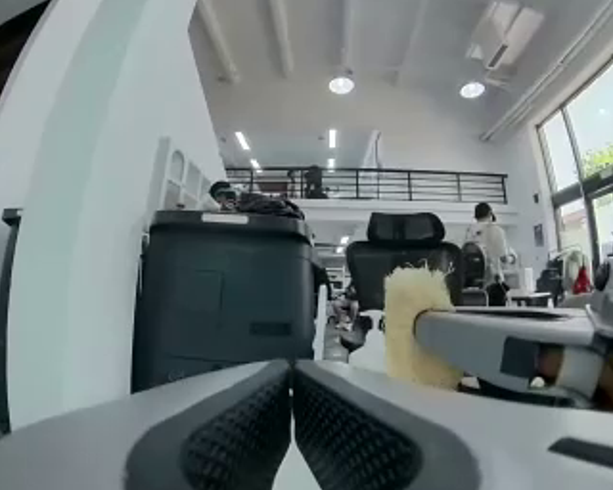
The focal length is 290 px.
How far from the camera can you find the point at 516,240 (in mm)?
5895

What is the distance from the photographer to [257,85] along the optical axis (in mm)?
5997

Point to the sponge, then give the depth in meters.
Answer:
(416, 311), 0.182 meters

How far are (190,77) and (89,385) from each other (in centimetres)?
302.0

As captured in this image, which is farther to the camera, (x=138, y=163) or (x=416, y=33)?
(x=416, y=33)

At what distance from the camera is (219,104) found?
6.033 metres

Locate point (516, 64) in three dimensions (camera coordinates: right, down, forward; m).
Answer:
(4.308, -3.555, 4.498)

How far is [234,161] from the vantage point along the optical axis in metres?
6.605

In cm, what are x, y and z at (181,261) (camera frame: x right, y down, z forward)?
(-36.3, 5.1, 79.3)

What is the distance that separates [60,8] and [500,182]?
7.984 metres

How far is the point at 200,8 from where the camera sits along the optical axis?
399.2 cm

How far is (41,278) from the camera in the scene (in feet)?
1.568

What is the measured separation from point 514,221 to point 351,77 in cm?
498.3

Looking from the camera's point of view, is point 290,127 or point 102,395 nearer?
point 102,395

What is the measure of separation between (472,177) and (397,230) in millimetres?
6228

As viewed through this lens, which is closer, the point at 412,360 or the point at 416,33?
the point at 412,360

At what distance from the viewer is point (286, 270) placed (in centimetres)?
83.7

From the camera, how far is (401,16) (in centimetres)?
420.7
